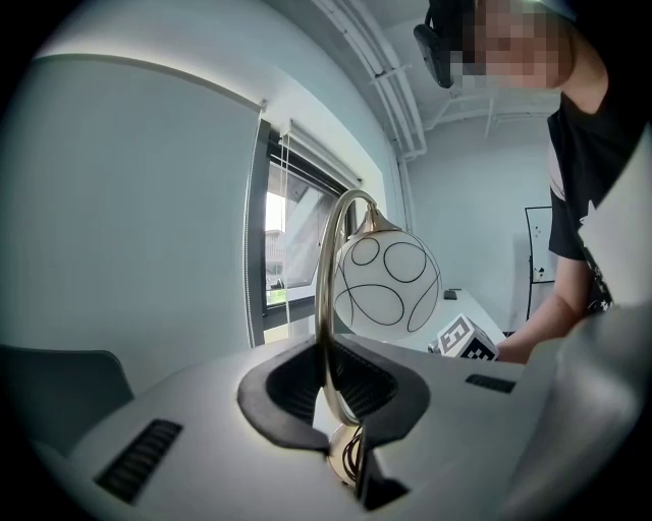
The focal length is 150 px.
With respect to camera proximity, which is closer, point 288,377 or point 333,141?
point 288,377

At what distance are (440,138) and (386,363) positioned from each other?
2865 mm

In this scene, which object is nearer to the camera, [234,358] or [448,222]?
[234,358]

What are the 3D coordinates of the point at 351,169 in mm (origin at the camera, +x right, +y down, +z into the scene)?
(175, -609, 929)

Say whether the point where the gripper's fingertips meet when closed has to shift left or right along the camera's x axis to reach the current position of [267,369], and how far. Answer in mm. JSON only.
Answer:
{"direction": "left", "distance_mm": 35}

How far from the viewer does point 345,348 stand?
0.084 meters

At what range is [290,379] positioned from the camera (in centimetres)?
6.8

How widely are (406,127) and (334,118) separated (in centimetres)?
157.1

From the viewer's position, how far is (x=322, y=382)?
90 millimetres

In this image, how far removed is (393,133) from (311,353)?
238.6cm

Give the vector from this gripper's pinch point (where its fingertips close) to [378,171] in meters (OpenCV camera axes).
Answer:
(0.368, -0.690, 0.865)

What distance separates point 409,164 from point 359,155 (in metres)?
1.668

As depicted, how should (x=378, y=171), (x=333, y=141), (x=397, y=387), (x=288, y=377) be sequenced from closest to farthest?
(x=397, y=387) → (x=288, y=377) → (x=333, y=141) → (x=378, y=171)

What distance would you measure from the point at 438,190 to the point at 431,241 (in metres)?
0.709

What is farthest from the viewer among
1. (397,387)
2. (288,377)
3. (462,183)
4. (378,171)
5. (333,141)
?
(462,183)

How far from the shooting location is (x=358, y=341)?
9.1 centimetres

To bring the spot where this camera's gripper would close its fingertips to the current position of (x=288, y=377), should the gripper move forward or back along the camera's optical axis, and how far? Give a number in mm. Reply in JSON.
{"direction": "back", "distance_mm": 42}

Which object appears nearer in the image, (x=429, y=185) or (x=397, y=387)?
(x=397, y=387)

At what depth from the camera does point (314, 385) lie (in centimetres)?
8.3

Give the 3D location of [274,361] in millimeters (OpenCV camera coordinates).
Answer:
(-26, 51, 67)

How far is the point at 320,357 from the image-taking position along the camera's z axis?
9.2cm

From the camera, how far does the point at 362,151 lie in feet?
2.538

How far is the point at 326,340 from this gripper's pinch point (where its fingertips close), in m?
0.017

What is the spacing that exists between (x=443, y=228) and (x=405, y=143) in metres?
1.263

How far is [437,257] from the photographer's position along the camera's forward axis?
177.2cm

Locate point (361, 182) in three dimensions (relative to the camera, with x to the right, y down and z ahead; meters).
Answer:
(0.261, -0.576, 1.047)

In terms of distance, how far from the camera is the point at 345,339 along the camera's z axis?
0.308ft
